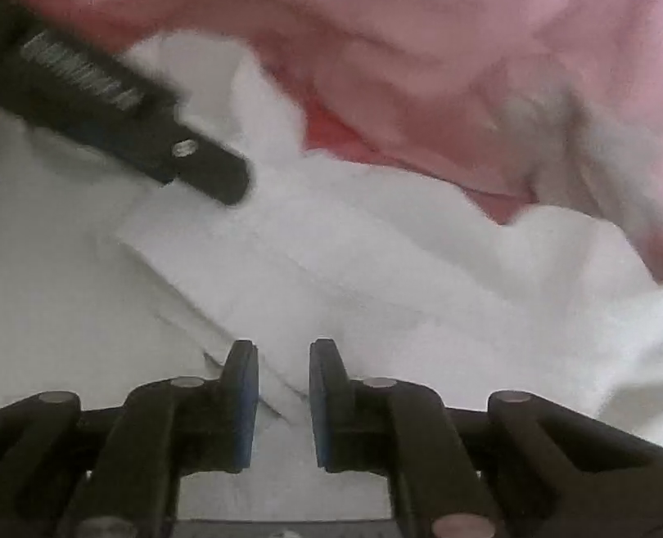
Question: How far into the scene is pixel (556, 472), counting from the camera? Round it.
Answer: 7 cm

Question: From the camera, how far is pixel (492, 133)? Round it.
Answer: 29 cm

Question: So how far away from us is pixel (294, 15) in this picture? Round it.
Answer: 29 cm

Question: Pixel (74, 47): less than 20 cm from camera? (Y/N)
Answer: Y

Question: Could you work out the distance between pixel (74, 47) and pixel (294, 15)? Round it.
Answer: 18 cm

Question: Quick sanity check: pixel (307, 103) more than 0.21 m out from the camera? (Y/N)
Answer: Y

